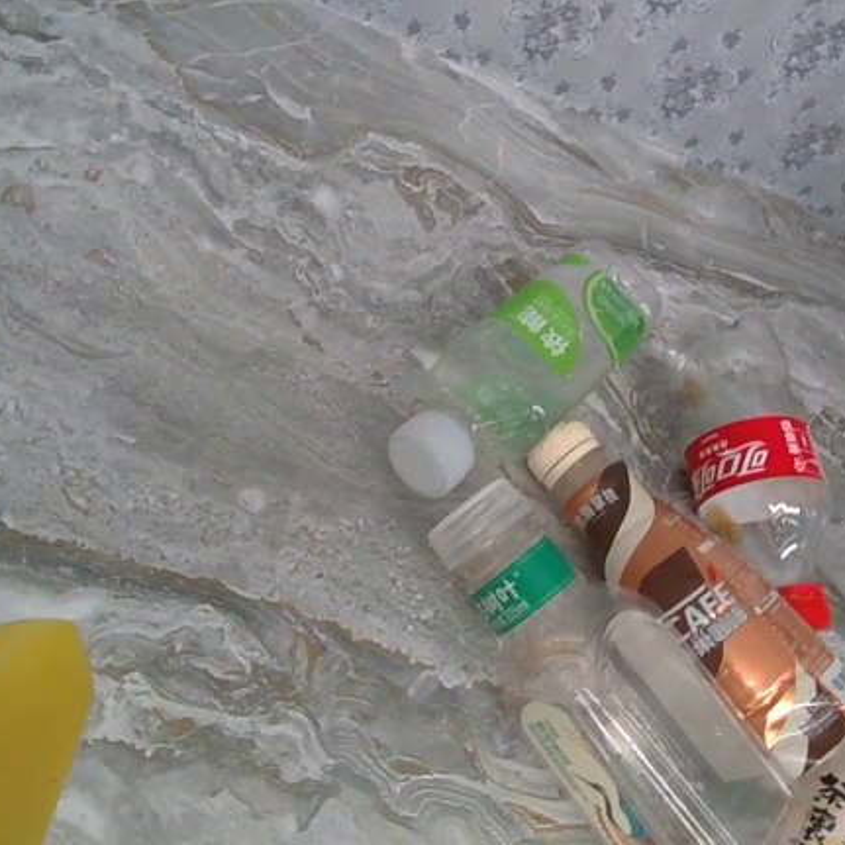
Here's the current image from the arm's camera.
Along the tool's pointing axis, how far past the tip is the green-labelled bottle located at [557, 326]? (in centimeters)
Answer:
Around 24.6 centimeters forward.
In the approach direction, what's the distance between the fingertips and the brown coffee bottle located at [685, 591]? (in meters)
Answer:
I'd say 0.170 meters.
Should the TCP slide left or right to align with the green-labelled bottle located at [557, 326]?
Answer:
From what I can see, right.
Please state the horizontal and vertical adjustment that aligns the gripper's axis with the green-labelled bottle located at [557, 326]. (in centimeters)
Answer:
The gripper should go 3.9 centimeters to the right and 5.5 centimeters down.
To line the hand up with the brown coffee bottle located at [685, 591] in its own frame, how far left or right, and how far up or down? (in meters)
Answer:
Aligning the claw with the brown coffee bottle located at [685, 591] in the gripper's frame takes 0.087 meters to the right and 0.136 meters down.
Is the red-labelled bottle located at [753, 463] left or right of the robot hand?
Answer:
Hmm, right.
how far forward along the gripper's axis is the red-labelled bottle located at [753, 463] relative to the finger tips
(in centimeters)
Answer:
Around 23.3 centimeters forward.
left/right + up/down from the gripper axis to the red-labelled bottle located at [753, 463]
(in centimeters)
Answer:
The alignment correction needed for the red-labelled bottle located at [753, 463] in the tool frame is 13.2 centimeters to the right and 11.7 centimeters down.
